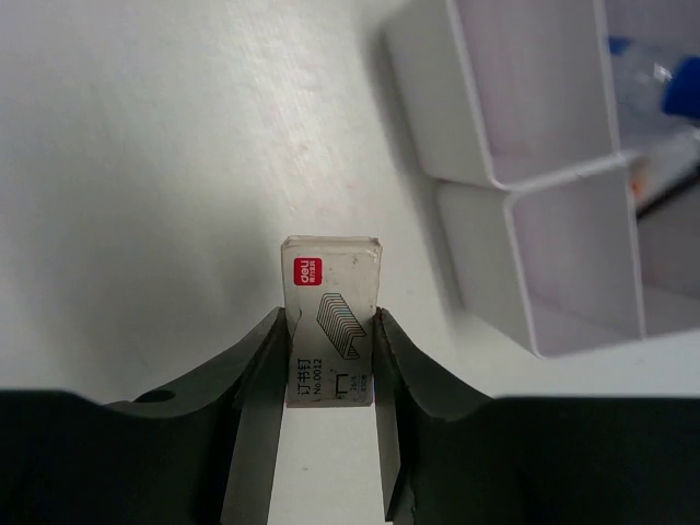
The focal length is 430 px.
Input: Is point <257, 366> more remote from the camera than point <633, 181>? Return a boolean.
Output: False
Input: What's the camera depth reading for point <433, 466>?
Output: 5 cm.
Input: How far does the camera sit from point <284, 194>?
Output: 23 cm.
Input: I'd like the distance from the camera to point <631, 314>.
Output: 21 cm.
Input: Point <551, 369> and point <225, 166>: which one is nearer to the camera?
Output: Point <225, 166>.
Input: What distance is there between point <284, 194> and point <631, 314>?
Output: 19 cm.
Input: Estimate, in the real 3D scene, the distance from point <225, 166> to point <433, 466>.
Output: 20 cm.
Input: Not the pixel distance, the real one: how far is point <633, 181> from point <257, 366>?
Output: 18 cm.
